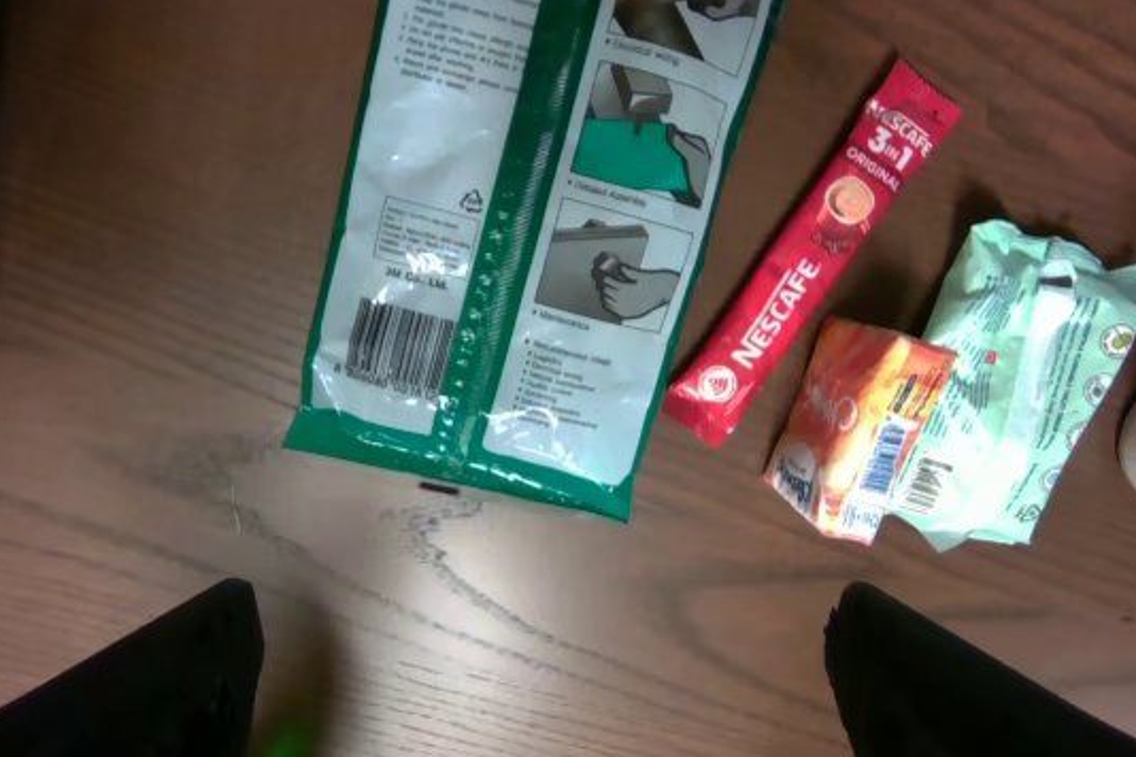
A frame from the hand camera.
The arm must reach the green packet at (556, 101), starting from the small orange sachet at (877, 375); which direction across the image is that, right or left?
Left.
If the robot exchanged the positions of the green packet at (556, 101) and the small orange sachet at (877, 375), would the small orange sachet at (877, 375) appear on the right or left of the green packet at (556, 101)?
Left.
